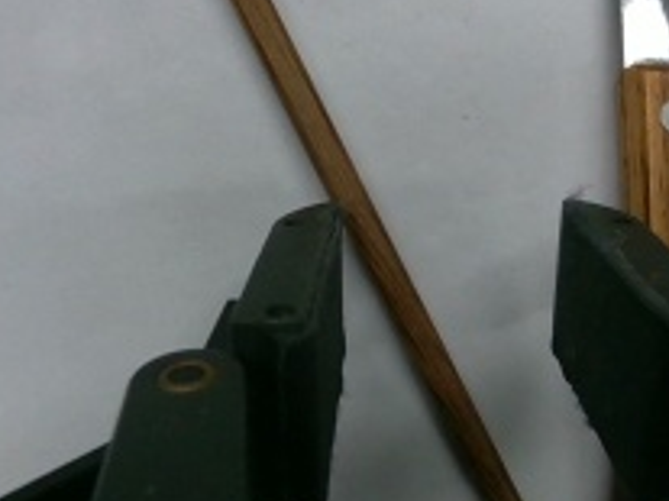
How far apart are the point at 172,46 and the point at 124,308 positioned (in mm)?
44

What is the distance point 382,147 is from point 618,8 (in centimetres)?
4.9

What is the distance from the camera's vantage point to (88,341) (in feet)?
0.38

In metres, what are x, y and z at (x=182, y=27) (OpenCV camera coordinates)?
(-0.025, -0.038, 0.118)

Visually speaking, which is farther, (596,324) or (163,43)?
(163,43)

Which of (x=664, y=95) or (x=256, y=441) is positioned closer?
(x=256, y=441)

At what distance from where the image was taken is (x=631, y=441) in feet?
0.25

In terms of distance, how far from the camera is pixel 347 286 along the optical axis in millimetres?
117

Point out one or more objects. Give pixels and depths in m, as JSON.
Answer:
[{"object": "chopstick", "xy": [266, 50], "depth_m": 0.118}]

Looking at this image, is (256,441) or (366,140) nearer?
(256,441)

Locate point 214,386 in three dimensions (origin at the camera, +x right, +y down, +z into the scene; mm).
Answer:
(-11, 12, 67)

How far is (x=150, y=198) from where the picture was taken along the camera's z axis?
0.386ft

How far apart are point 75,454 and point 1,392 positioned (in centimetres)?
1.5

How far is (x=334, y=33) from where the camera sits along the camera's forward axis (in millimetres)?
118

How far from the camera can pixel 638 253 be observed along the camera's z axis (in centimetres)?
8.0

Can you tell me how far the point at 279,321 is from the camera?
0.233 feet

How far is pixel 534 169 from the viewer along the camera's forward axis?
0.385ft
